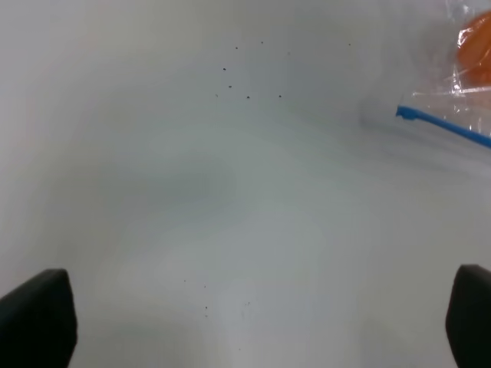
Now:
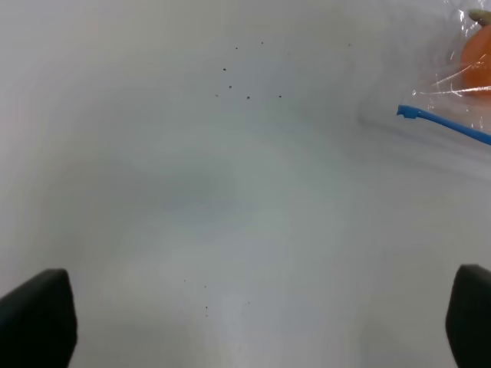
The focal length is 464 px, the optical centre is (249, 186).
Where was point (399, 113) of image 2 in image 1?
[398, 114]
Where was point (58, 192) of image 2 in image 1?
[58, 192]
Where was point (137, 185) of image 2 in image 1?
[137, 185]
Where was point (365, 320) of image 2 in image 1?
[363, 321]
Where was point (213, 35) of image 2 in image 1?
[213, 35]
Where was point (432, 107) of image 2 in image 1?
[431, 108]
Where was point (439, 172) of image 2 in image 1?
[438, 174]
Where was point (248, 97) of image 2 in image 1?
[247, 97]
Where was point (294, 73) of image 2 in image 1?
[294, 74]
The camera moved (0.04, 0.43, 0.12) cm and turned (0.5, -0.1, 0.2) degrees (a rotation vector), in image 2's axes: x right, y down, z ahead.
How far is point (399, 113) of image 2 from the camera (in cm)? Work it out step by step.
Same point in image 1: (398, 114)
Lens distortion: small
With the camera's turn undone = (398, 114) rotated by (-0.5, 0.1, -0.2) degrees = (398, 118)
Disparity in y = 118 − 113 = 5 px, too small to triangulate
Depth ≈ 50.5 cm
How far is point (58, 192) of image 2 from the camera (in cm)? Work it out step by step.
Same point in image 1: (58, 192)
Lens distortion: small
With the camera's turn undone = (58, 192) rotated by (-0.5, 0.1, -0.2) degrees = (59, 197)
Disparity in y = 197 − 192 = 5 px, too small to triangulate
Depth ≈ 44.8 cm
